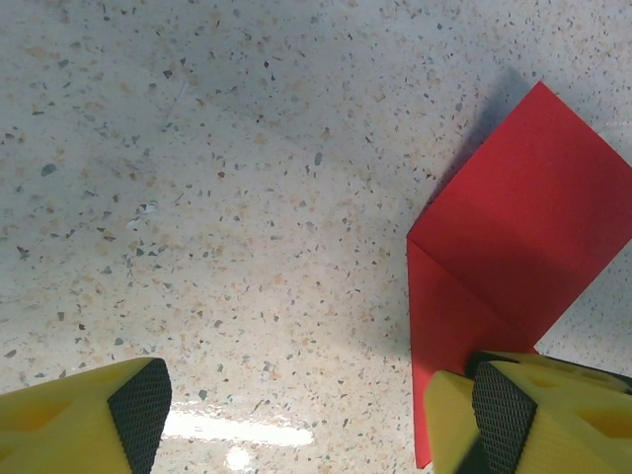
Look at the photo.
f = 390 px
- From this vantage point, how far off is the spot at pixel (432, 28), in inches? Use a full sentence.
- The spot at pixel (432, 28) has a depth from the camera of 7.1 inches.
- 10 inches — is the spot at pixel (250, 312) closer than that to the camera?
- Yes.
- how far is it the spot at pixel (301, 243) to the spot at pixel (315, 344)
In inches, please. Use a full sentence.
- The vector from the spot at pixel (301, 243) to the spot at pixel (315, 344) has a length of 1.8 inches.
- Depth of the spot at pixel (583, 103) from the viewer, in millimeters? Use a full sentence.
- The camera is separated from the spot at pixel (583, 103) by 241 millimeters.
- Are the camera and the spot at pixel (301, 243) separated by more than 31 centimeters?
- No.
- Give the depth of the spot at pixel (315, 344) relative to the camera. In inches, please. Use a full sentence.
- In camera coordinates, the spot at pixel (315, 344) has a depth of 6.7 inches.
